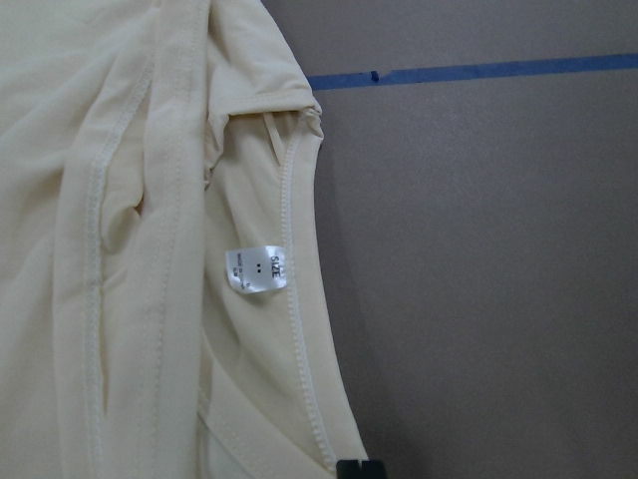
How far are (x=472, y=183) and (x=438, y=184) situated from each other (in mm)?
17

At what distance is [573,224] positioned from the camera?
22.0 cm

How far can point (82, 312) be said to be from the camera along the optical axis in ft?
0.645

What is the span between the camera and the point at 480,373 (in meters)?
0.195

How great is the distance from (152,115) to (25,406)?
144mm

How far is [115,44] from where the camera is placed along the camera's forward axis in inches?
10.61

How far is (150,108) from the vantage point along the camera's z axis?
236 millimetres

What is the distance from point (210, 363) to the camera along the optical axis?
195 millimetres

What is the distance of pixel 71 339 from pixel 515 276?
0.196 meters

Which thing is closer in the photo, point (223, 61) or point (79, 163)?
point (79, 163)

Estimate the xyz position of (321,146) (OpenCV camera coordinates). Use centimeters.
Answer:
(0.1, -4.8, 24.3)

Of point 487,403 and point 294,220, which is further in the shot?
point 294,220

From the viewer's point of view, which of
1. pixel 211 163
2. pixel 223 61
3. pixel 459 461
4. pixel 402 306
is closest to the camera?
pixel 459 461

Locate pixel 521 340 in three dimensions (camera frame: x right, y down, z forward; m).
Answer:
(0.087, 0.045, 0.200)

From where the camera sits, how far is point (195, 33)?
25.5 cm

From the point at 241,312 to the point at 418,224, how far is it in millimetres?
94

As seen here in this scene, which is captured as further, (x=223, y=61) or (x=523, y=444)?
(x=223, y=61)

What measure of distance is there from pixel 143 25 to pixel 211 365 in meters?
0.205

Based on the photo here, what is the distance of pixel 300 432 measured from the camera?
180 millimetres

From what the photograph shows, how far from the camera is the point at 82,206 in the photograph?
211mm

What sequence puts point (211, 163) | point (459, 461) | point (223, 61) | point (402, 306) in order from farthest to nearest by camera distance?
point (223, 61) → point (211, 163) → point (402, 306) → point (459, 461)

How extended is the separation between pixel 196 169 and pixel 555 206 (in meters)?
0.174

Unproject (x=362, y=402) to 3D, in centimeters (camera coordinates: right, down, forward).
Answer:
(1.7, 6.8, 19.0)
